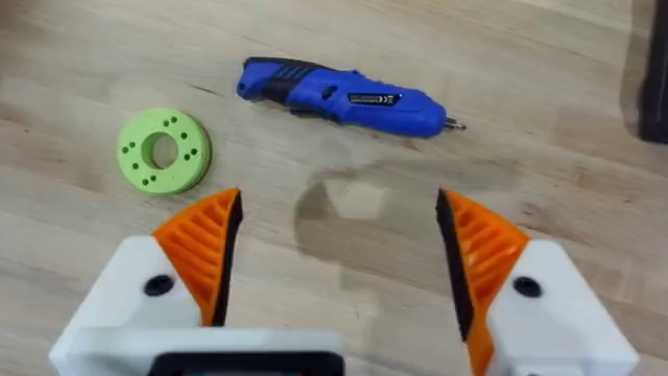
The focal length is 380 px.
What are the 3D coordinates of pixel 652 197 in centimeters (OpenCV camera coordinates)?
(32.9, 1.6, 39.9)

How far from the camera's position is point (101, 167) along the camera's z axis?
40.4cm

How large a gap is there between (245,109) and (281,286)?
0.628 feet

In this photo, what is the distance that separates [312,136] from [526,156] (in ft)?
0.74

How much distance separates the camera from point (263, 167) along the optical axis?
40.3 cm

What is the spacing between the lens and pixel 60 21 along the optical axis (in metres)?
0.41

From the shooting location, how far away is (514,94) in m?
0.40

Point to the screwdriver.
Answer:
(344, 98)

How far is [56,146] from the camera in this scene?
1.327ft

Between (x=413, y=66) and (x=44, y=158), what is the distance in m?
0.40

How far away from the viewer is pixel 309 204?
1.320 feet

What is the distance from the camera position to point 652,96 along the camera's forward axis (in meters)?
0.38

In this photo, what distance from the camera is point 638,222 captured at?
1.309 feet

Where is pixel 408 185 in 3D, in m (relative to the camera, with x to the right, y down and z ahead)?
(0.074, 0.003, 0.402)

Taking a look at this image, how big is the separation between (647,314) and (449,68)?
1.087ft
